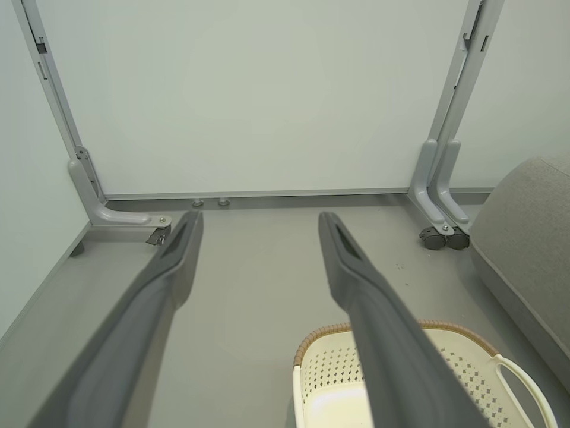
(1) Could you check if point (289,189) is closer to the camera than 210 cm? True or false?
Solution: True.
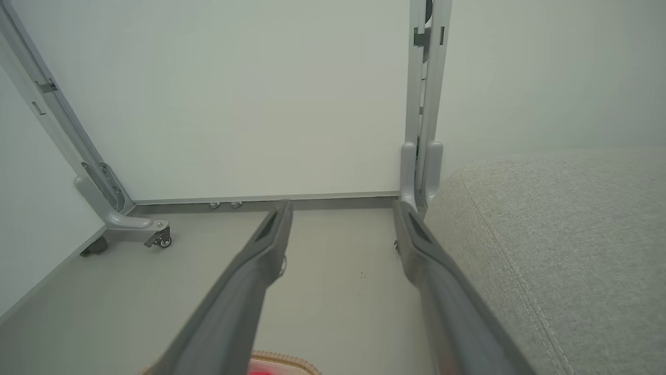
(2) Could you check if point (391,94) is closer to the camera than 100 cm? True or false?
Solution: True.
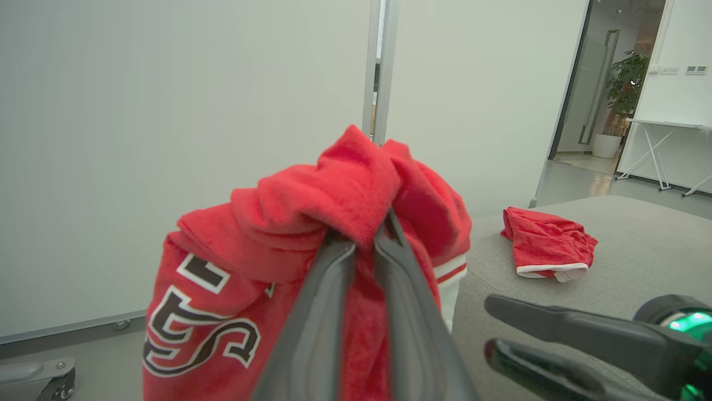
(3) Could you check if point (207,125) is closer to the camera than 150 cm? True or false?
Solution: True.
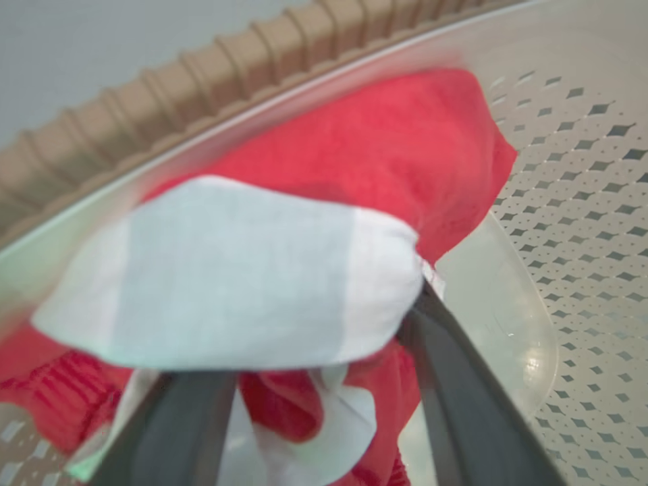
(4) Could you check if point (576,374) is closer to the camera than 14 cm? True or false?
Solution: False.
